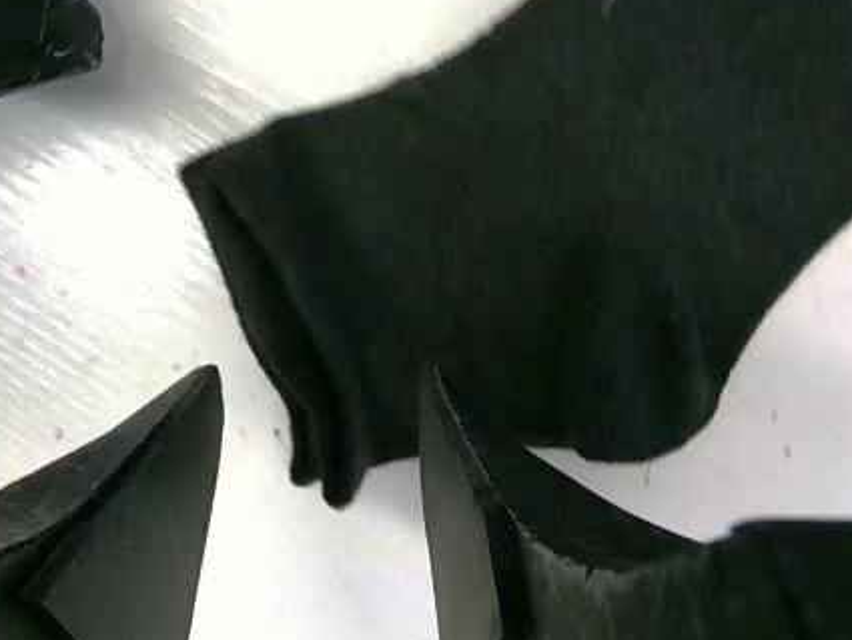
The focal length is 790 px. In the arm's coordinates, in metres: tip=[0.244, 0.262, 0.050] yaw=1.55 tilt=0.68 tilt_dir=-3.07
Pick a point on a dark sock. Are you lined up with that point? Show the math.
Dark sock: pixel (566, 217)
Spot straight below the gripper: (335, 340)
Offset right in the picture ≈ 0.051 m
Offset up in the picture ≈ 0.030 m
Picture right, in the arm's axes = (cos(yaw), sin(yaw)) = (cos(1.55), sin(1.55)) = (0.021, 1.000)
Picture up, in the arm's axes = (-sin(yaw), cos(yaw)) = (-1.000, 0.021)
Move = offset right × picture right + offset up × picture up = 0.051 × (0.021, 1.000) + 0.030 × (-1.000, 0.021) = (-0.029, 0.052) m
Target = tip + move = (0.244, 0.262) + (-0.029, 0.052) = (0.215, 0.314) m
Distance to move = √((-0.029)² + 0.052²) = 0.060 m
Lined up (within 0.02 m)? 0.060 ≥ 0.02, so no
